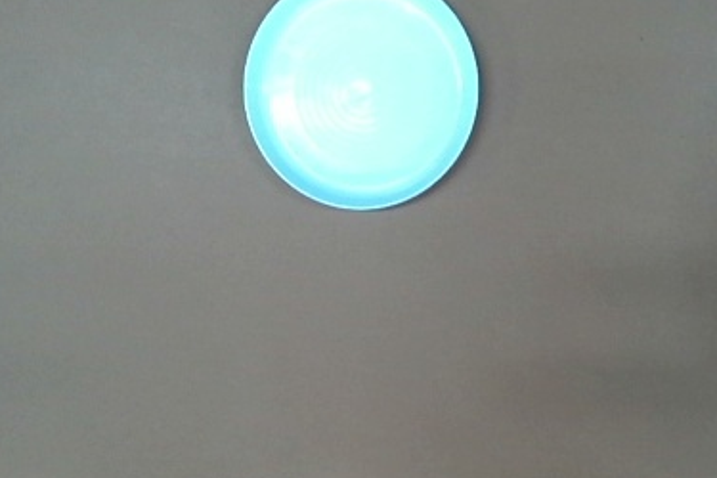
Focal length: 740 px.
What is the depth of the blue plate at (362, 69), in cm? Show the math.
True size ≈ 18.4 cm
Edge pixels: (245, 88), (478, 88)
Size in pixels = 478 − 245 = 233 px
Distance from the camera = focal length × true size ÷ size in pixels = 740 × 18.4 ÷ 233 = 58.4 cm
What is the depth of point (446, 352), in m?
0.629
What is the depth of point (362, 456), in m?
0.649
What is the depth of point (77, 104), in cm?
61.2
